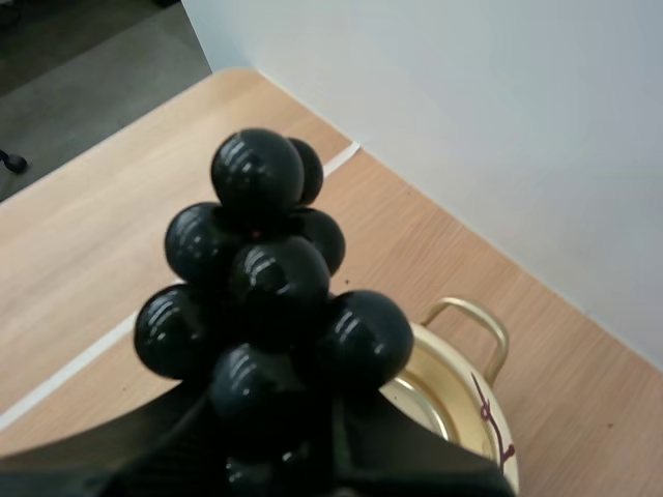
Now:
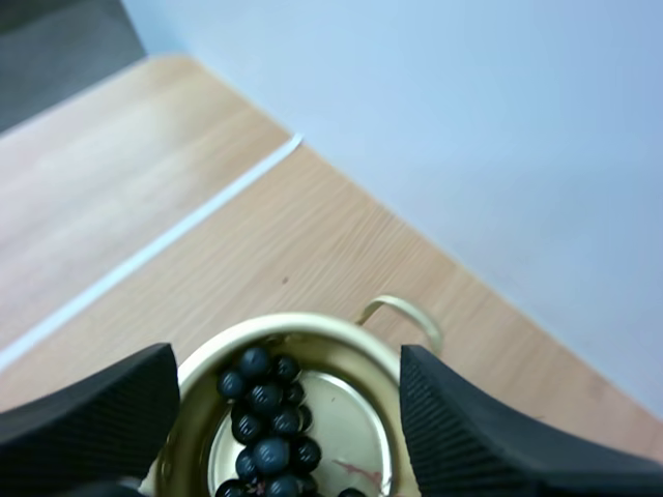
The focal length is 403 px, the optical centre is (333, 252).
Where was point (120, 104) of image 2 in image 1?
[190, 115]
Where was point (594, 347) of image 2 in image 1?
out of view
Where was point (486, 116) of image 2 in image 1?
[556, 119]
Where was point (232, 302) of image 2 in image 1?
hidden
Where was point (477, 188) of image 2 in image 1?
[543, 191]
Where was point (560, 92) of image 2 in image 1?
[639, 93]
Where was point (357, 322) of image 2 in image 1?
[423, 323]
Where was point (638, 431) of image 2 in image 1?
out of view
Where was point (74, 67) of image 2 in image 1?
[138, 82]
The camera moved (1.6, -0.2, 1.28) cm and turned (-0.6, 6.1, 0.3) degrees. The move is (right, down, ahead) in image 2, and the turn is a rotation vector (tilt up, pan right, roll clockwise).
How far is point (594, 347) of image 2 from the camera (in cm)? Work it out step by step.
In image 1: out of view, so can't triangulate
Depth by eye ≈ 29.4 cm
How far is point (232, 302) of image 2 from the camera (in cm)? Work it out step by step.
In image 1: hidden, so can't triangulate
Depth by eye ≈ 33.5 cm
